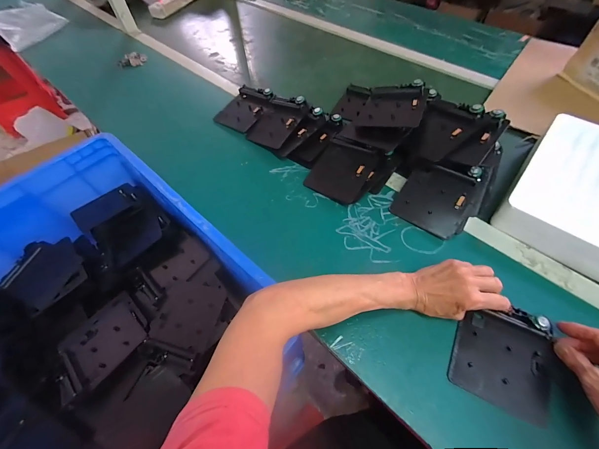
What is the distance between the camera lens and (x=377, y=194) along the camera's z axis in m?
0.523

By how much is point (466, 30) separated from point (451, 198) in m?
0.807

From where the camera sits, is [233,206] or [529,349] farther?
[233,206]

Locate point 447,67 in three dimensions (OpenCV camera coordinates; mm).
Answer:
(413, -439, 771)

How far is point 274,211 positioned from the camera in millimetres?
516

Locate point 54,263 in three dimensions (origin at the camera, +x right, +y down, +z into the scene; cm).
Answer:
(-49.0, 7.7, 55.1)

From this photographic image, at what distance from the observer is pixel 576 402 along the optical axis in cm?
32.5

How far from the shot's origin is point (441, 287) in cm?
36.4

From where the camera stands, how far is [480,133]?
465 millimetres

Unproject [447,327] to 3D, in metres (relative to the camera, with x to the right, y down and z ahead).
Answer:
(0.205, 0.142, 0.381)

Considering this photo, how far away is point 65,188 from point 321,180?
21.36 inches

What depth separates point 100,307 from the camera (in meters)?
0.520

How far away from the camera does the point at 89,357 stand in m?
0.455

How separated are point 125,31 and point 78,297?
0.975m

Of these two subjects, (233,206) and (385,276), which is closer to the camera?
(385,276)

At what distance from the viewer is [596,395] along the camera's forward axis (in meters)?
0.287

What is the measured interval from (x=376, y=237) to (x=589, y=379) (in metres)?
0.290

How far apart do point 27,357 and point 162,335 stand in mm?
242

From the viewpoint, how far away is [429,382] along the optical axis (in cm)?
35.4

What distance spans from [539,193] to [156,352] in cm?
76.7

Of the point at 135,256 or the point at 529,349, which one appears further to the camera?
the point at 135,256

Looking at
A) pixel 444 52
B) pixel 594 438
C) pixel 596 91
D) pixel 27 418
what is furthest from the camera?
pixel 444 52

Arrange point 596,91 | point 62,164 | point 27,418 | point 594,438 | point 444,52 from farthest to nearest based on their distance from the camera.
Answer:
point 444,52 > point 596,91 > point 62,164 > point 27,418 > point 594,438
